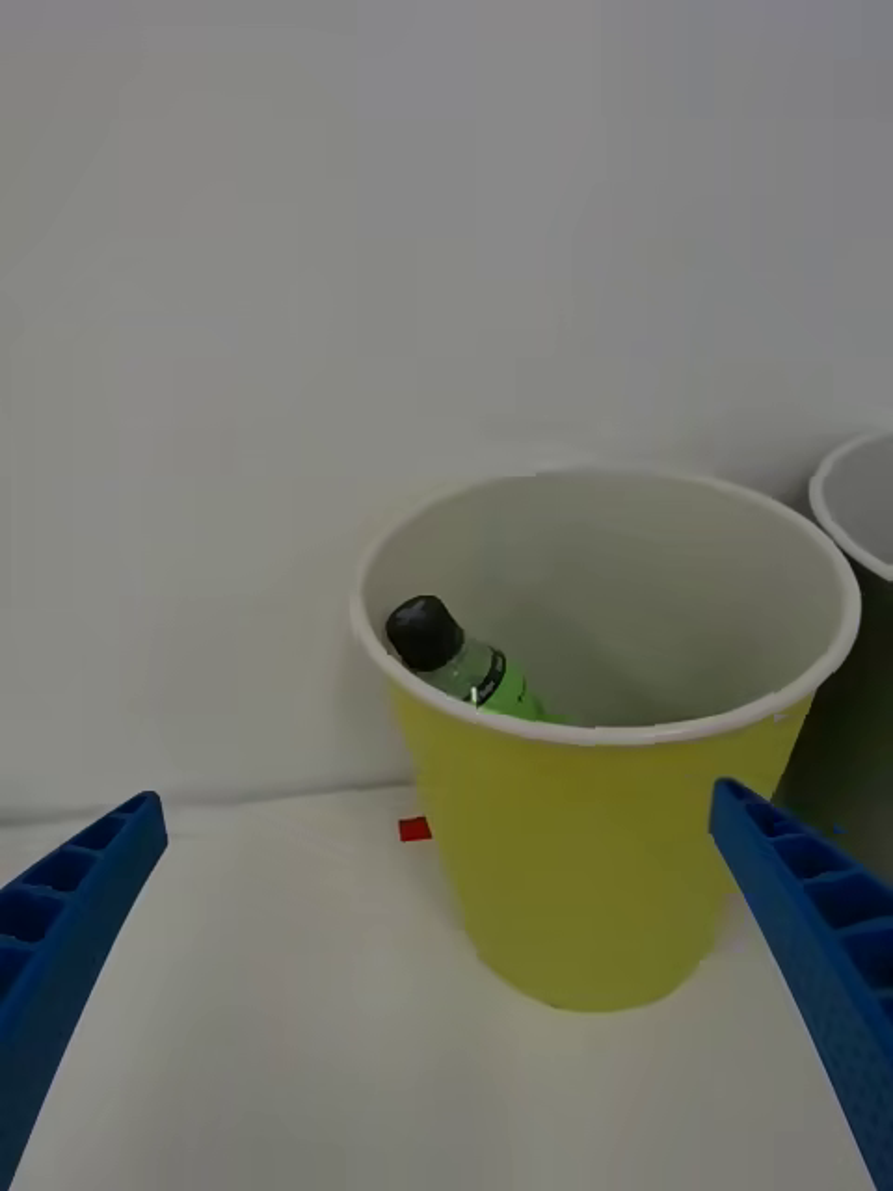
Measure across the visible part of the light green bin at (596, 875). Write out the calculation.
Physical size ≈ 25.7 cm
Edges: (461, 915), (668, 475)
Size in the image = sqrt((668 - 461)^2 + (915 - 475)^2) = 486 px
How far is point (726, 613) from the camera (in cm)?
37.5
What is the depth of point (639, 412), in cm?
38.6
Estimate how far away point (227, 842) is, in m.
0.50
